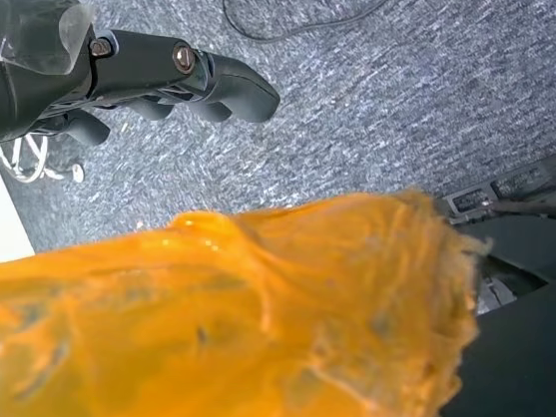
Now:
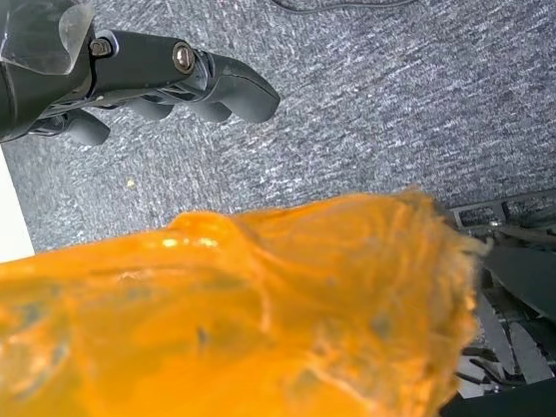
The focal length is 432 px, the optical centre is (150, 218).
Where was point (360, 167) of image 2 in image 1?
[352, 172]
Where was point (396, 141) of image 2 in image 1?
[380, 142]
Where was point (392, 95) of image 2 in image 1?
[368, 100]
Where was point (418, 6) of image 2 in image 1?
[374, 17]
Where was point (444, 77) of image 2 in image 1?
[411, 76]
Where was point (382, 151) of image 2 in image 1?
[369, 153]
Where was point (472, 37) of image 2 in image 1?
[428, 36]
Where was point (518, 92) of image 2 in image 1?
[482, 78]
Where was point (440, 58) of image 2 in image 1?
[404, 59]
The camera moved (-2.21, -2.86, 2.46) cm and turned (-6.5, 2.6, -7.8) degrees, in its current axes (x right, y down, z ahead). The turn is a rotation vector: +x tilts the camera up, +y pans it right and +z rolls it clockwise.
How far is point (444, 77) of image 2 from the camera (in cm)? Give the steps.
Match in image 1: (411, 76)
Lens distortion: small
With the camera's turn undone = (411, 76) rotated by (6.5, -2.6, 7.8) degrees = (415, 61)
Parallax in x = 415 - 444 = -29 px
Pixels from centre = 415 - 150 = 265 px
Depth = (focal length * move right - pixels from centre * move ahead) / parallax = (432 * (-2.21) - 265 * 2.46) / (-29) = (-954.72 - 651.9) / (-29) = -1606.62 / (-29) = 55.4 cm
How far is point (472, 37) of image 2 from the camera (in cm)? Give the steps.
Match in image 1: (428, 36)
Lens distortion: small
With the camera's turn undone = (428, 36) rotated by (6.5, -2.6, 7.8) degrees = (440, 22)
Parallax in x = 440 - 472 = -32 px
Pixels from centre = 440 - 150 = 290 px
Depth = (focal length * move right - pixels from centre * move ahead) / parallax = (432 * (-2.21) - 290 * 2.46) / (-32) = (-954.72 - 713.4) / (-32) = -1668.12 / (-32) = 52.1 cm
